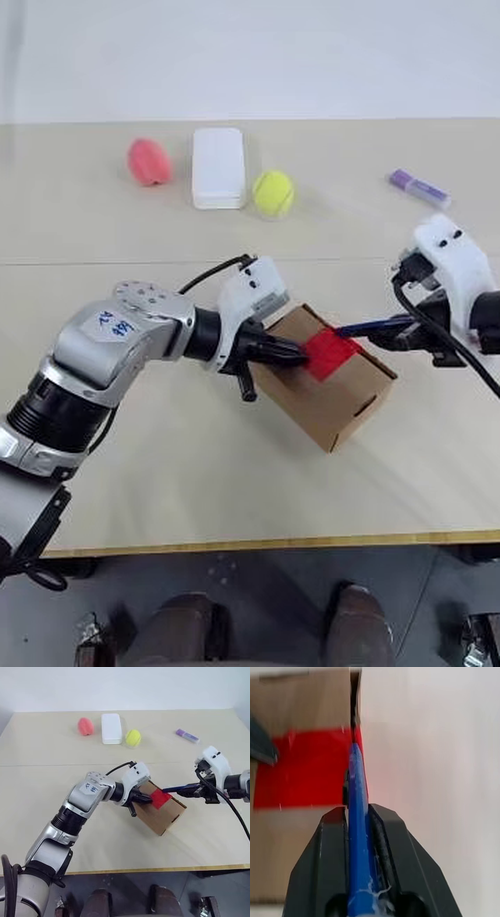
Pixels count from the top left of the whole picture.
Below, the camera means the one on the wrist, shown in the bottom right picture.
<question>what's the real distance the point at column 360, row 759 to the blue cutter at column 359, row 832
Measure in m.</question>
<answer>~0.065 meters</answer>
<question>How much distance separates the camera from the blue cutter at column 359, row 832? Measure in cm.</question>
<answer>The camera is 7.2 centimeters from the blue cutter at column 359, row 832.</answer>
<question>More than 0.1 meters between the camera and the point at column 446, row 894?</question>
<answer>no</answer>
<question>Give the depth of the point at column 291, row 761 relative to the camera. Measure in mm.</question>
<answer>About 139 millimeters.</answer>
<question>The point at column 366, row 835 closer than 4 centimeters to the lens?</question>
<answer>no</answer>
